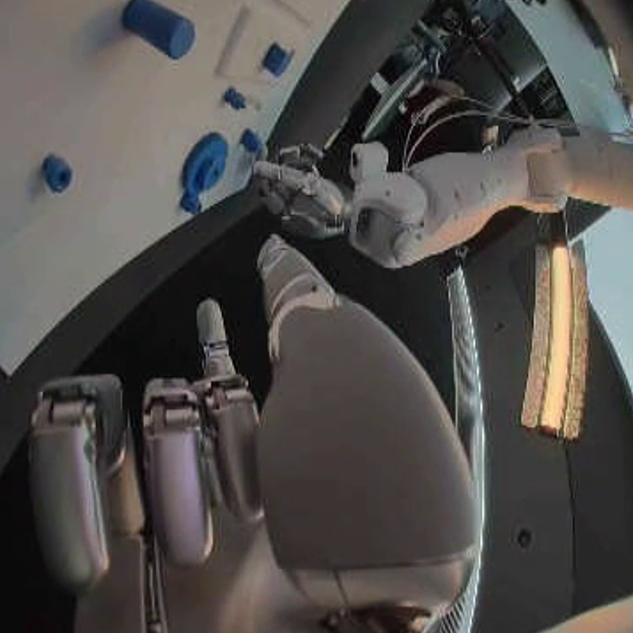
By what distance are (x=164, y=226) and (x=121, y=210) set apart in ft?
0.262

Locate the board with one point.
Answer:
[16, 128]

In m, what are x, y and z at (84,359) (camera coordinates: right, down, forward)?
(-0.296, 0.034, 0.210)

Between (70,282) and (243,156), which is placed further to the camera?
(243,156)

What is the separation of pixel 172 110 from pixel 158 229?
0.396ft

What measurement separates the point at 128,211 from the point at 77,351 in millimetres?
163

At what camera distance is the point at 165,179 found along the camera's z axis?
0.611ft

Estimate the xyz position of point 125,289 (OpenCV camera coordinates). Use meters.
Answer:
(-0.244, -0.036, 0.244)

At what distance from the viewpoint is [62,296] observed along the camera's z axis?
0.126m

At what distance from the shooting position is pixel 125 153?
0.121m

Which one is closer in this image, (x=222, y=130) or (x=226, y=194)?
(x=222, y=130)

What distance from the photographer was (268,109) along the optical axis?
268 millimetres

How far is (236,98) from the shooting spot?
184mm

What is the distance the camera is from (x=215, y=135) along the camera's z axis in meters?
0.206

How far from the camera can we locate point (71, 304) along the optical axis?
142mm

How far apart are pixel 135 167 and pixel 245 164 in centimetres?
21.1

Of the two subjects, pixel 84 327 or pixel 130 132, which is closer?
pixel 130 132

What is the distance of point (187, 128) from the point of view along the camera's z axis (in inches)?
6.58
